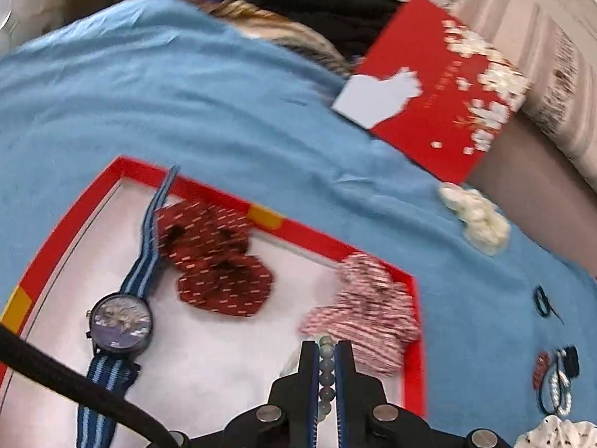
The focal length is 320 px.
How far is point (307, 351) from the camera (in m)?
0.109
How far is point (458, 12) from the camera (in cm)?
36.0
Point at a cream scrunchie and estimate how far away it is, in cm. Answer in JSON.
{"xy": [477, 217], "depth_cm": 38.9}
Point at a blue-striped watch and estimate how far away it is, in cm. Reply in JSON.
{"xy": [121, 323], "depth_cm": 14.7}
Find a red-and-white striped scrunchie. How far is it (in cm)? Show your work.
Pixel: (366, 310)
Opposite edges: (337, 294), (418, 337)
Apparent size = sqrt((418 - 337)^2 + (337 - 294)^2) = 92 px
Real size: about 6.9 cm
Distance from the camera = focal length * real size / apparent size = 320 * 6.9 / 92 = 24.0 cm
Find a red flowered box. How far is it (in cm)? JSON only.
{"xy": [438, 93], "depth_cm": 39.6}
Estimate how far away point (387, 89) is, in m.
0.402
